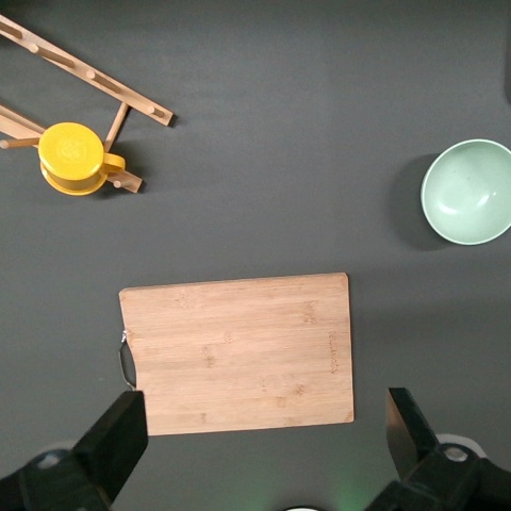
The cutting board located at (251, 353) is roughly 32.4 centimetres across.
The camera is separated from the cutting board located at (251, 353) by 61.4 centimetres.
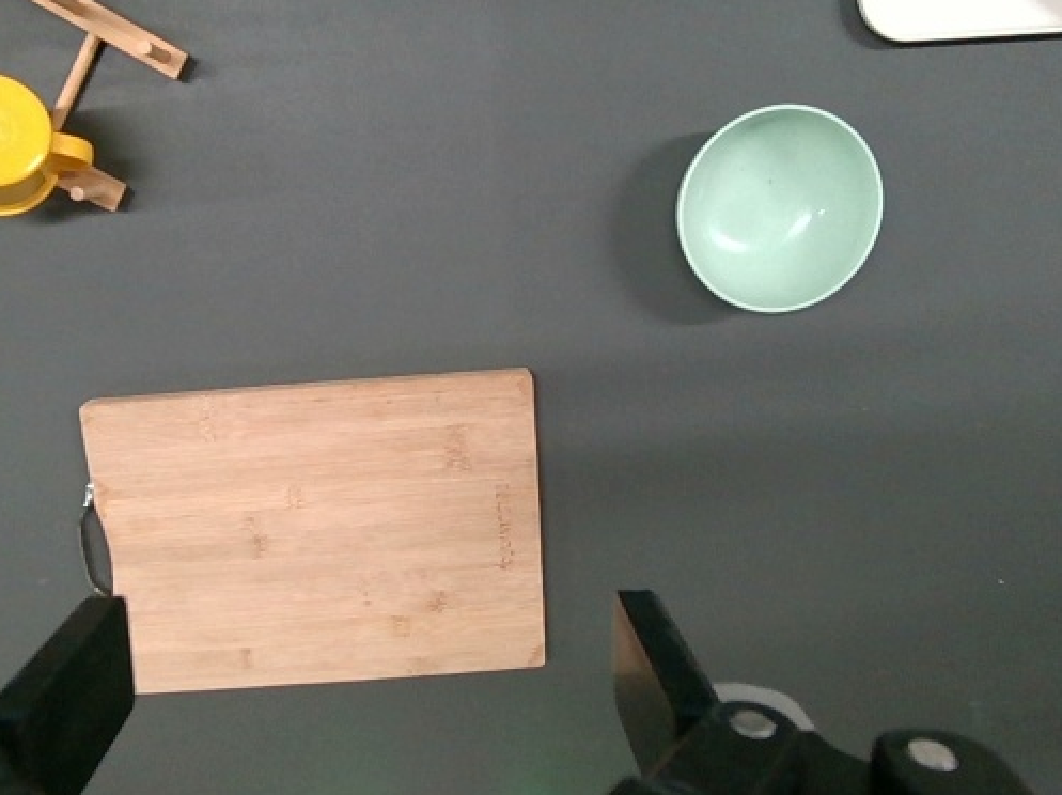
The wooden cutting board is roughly 32.4 centimetres across.
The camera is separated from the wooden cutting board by 62.0 centimetres.
